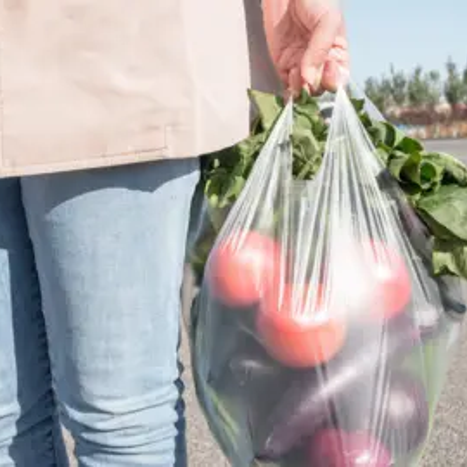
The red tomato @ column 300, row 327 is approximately 7.5 cm in width.
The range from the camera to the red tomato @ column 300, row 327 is 119.9 cm.
